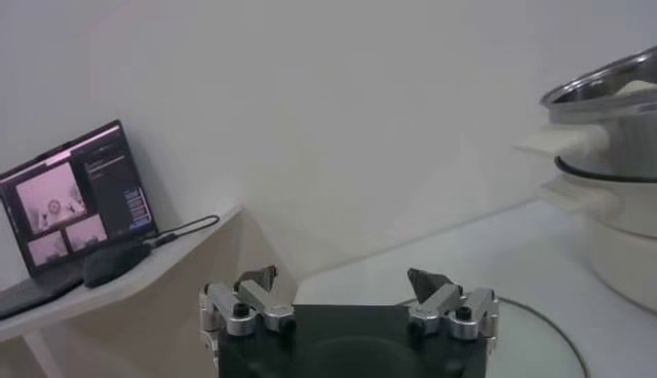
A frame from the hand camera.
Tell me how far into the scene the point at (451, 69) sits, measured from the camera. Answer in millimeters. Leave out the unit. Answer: 609
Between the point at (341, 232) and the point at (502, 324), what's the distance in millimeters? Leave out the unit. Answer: 376
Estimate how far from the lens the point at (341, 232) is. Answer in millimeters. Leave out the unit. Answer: 715
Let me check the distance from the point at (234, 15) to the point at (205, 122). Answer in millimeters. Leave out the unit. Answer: 216
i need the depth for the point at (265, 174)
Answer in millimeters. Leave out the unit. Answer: 710
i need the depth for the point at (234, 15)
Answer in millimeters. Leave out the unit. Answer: 645
